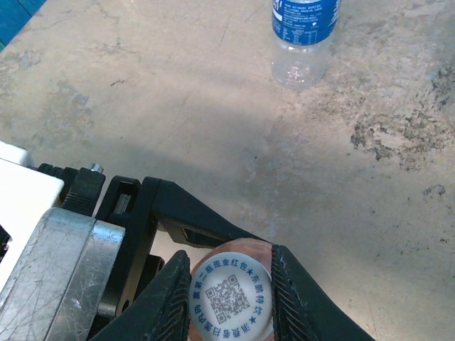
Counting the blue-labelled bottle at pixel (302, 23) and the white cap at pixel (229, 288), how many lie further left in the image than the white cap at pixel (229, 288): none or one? None
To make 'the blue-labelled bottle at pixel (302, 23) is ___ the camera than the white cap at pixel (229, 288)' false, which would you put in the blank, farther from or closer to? Closer to
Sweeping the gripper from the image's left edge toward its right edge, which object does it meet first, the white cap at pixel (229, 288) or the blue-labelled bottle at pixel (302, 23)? The white cap
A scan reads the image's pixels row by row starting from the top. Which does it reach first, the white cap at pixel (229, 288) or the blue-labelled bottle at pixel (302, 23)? The blue-labelled bottle
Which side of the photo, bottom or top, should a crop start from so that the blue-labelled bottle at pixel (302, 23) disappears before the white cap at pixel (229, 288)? Top
